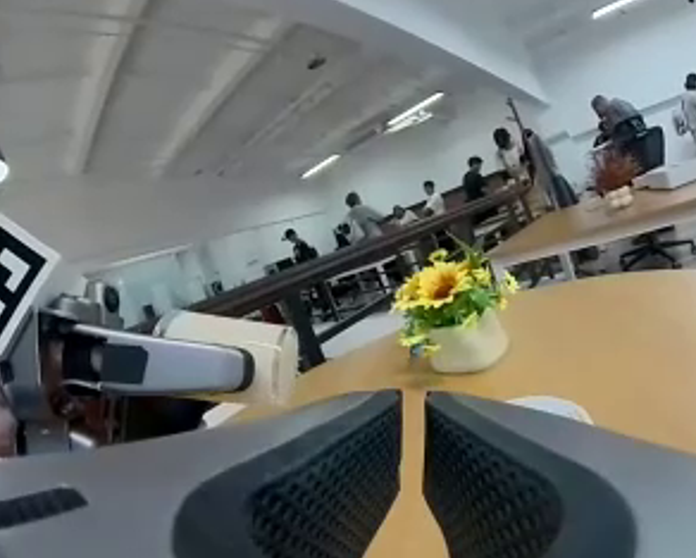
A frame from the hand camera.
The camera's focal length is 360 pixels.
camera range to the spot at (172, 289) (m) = 6.68
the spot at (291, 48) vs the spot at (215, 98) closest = spot at (291, 48)
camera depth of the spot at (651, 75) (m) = 3.77
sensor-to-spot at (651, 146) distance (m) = 1.94
